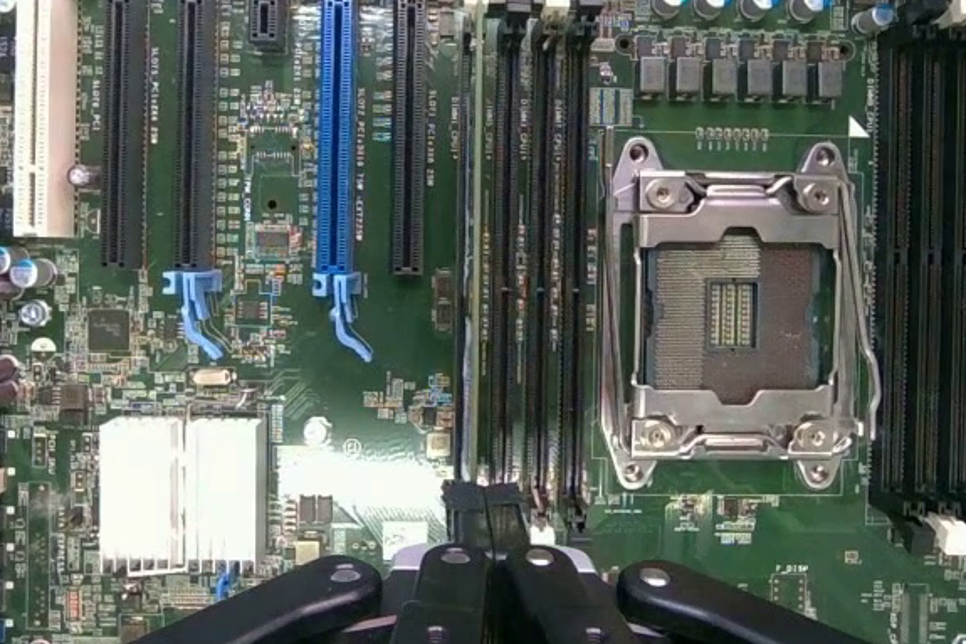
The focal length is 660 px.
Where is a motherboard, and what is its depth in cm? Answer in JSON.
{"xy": [378, 179], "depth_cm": 19.4}
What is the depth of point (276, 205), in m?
0.194
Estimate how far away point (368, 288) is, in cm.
19.4
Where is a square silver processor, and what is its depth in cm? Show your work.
Location: (738, 335)
Edge pixels: (740, 174), (740, 458)
Apparent size = 458 - 174 = 284 px
True size ≈ 8.3 cm
Depth = focal length * true size / apparent size = 660 * 8.3 / 284 = 19.3 cm
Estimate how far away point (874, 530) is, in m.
0.197
